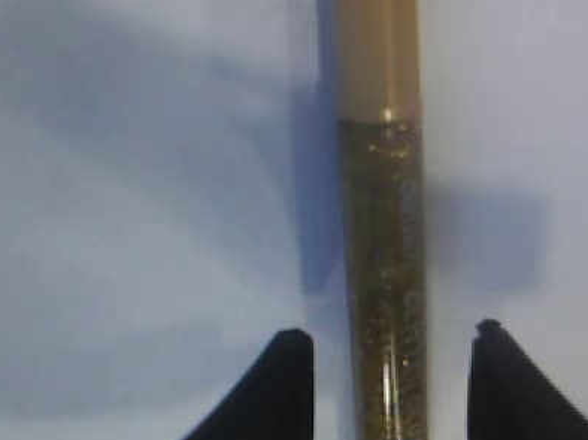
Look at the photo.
the 3d offset from hand to the gold glitter glue tube at <379, 197> in hand frame
Measure in centimetres.
=> Left 0.2 cm, up 2.8 cm, forward 1.2 cm.
